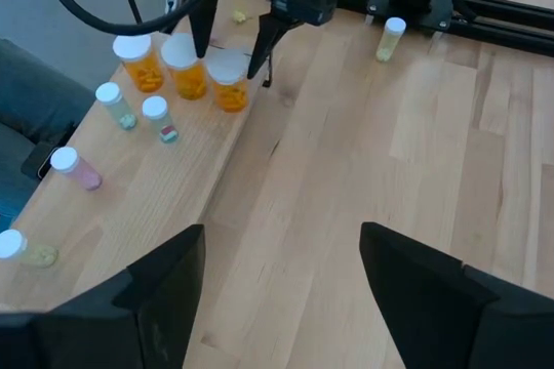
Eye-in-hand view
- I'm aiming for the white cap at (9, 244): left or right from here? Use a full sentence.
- Relative to the gripper, the white cap at (9, 244) is on the left.
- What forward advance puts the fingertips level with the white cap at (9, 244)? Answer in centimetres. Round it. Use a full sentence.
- The approach-axis offset between the TCP and the white cap at (9, 244) is 16 cm.
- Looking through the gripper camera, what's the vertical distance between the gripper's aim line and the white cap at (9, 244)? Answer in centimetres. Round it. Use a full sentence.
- Looking through the wrist camera, the vertical separation between the gripper's forward line and the white cap at (9, 244) is 10 cm down.
